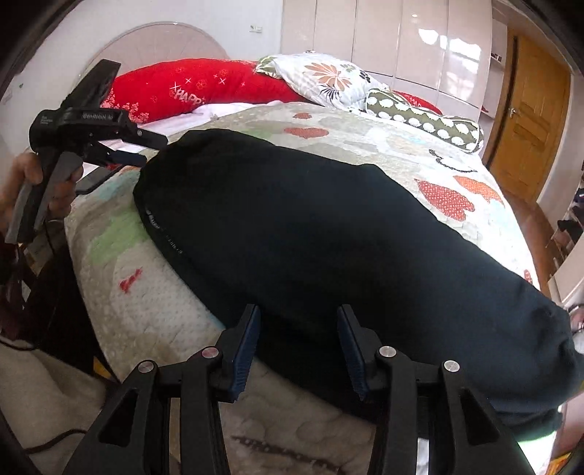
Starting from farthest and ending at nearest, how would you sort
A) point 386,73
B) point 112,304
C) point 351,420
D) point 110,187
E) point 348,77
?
point 386,73
point 348,77
point 110,187
point 112,304
point 351,420

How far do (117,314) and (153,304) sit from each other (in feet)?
0.118

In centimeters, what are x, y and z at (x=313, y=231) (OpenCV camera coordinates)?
(1.1, -1.5, 16.4)

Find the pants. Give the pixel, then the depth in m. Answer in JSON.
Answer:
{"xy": [314, 227], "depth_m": 0.166}

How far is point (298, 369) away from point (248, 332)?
38 mm

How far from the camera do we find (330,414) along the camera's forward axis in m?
0.092

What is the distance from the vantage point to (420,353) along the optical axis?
0.348 feet

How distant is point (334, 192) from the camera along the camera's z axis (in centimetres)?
19.7

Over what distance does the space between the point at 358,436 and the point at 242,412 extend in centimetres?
6.2

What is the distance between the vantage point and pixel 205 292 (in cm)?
13.6

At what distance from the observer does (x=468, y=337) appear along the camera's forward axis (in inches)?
4.30

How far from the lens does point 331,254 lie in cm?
15.1

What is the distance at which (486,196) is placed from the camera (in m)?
0.266

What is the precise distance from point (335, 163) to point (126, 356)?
263mm

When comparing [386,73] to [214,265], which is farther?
[386,73]

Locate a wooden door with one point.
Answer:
(529, 121)

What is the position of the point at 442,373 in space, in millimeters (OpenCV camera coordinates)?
(54, 45, 61)

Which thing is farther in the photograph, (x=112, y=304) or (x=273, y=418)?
(x=112, y=304)

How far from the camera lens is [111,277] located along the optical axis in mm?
143
